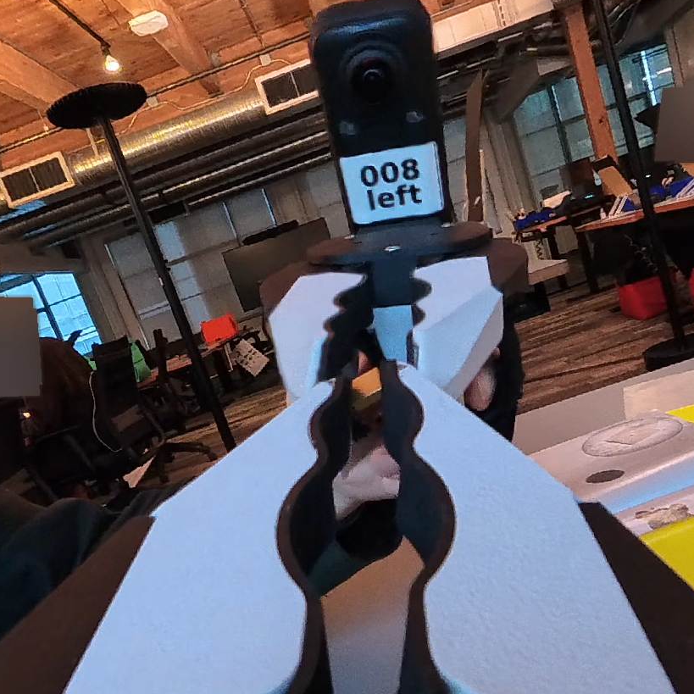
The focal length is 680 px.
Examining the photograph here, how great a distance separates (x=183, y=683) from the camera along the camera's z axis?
68 millimetres

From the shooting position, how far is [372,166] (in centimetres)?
28.6

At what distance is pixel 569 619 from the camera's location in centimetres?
7.4

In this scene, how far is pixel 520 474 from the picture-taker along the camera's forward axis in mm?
99

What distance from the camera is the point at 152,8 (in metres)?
5.18
